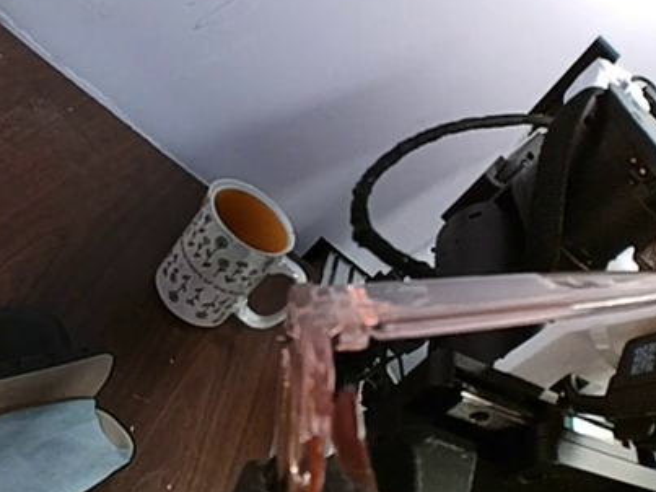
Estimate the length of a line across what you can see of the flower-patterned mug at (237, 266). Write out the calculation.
True span ≈ 13.9 cm
Endpoints: (200, 325), (277, 205)
Span in pixels = √((277 - 200)² + (325 - 205)²) = 143 px
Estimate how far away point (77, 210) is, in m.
0.542
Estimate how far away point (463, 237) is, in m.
0.233
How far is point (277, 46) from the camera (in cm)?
71.2
